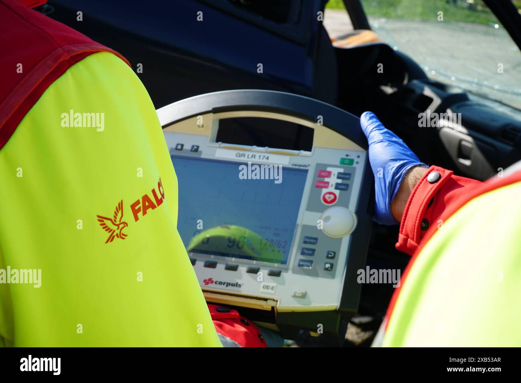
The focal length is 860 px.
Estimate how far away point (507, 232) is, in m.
0.548
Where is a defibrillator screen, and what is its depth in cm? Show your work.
Location: (238, 208)
Edge pixels: (178, 196), (295, 221)
Size in pixels = sqrt((295 - 178)^2 + (221 - 196)^2) = 120 px
Physical size ≈ 14.4 cm
Depth = focal length * physical size / size in pixels = 860 * 14.4 / 120 = 103.2 cm
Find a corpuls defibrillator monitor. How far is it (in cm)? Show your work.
Location: (272, 202)
Edge pixels: (224, 92), (331, 332)
Size in pixels = sqrt((331 - 224)^2 + (332 - 92)^2) = 263 px
Physical size ≈ 31.5 cm
Depth = focal length * physical size / size in pixels = 860 * 31.5 / 263 = 103.0 cm
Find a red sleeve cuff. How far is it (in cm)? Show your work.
Location: (431, 206)
Edge pixels: (398, 248), (455, 175)
Size in pixels = sqrt((455 - 398)^2 + (248 - 175)^2) = 93 px
Physical size ≈ 9.9 cm
Depth = focal length * physical size / size in pixels = 860 * 9.9 / 93 = 91.5 cm
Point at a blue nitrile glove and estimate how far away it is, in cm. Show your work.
Location: (386, 164)
Edge pixels: (373, 113), (392, 224)
Size in pixels = sqrt((392 - 373)^2 + (224 - 113)^2) = 113 px
Physical size ≈ 13.2 cm
Depth = focal length * physical size / size in pixels = 860 * 13.2 / 113 = 100.5 cm
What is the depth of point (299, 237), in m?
1.010
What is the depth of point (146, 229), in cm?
67.3
